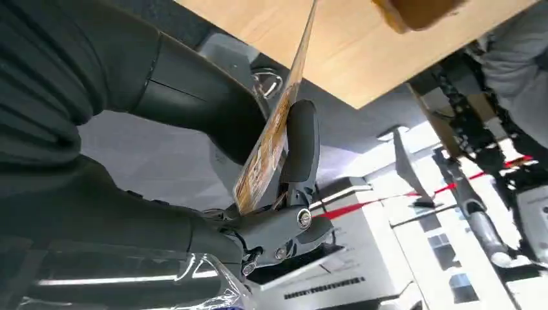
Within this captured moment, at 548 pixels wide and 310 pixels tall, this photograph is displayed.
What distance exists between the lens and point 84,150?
1.794 m

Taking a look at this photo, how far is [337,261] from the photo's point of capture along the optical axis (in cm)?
546.7

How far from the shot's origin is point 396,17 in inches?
6.28

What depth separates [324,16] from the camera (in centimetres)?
32.5

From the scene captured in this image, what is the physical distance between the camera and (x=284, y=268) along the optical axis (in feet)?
2.995

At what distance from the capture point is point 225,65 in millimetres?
1345

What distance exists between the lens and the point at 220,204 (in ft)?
13.437

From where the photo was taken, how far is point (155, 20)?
1111mm
